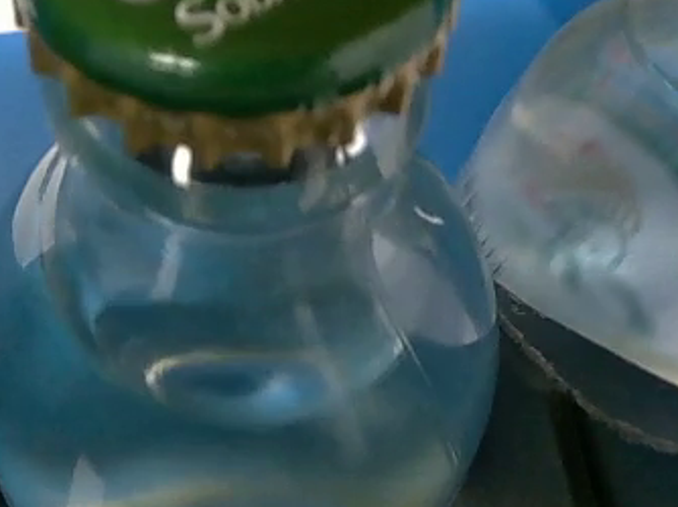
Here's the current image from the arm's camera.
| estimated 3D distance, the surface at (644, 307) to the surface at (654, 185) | 0.022 metres |
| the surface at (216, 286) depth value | 0.075 metres |
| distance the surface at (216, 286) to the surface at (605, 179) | 0.070 metres |
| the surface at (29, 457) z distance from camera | 0.089 metres |
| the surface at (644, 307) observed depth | 0.132 metres |
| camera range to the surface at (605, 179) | 0.121 metres |
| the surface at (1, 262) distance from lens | 0.094 metres |
